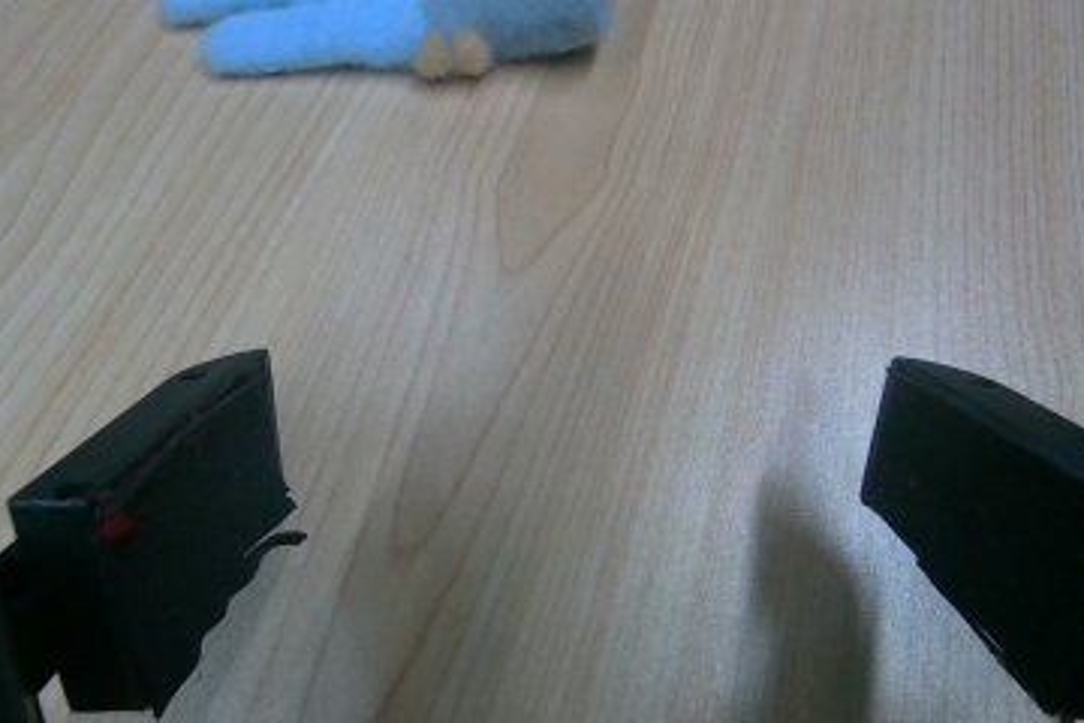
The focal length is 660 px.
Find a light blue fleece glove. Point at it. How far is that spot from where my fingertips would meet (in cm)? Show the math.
Where the fingertips would meet: at (567, 405), depth ≈ 11.4 cm
Light blue fleece glove: at (447, 37), depth ≈ 15.7 cm
Forward = object depth − fingertip depth = 15.7 − 11.4 = 4.3 cm
Right of the fingertips ≈ -2.5 cm
Down from the fingertips ≈ -8.5 cm
Total distance = √(forward² + right² + down²) = √(4.3² + (-2.5)² + (-8.5)²) = 9.8 cm
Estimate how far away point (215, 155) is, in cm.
15.7
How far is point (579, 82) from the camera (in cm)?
15.9
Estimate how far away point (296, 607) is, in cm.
10.7
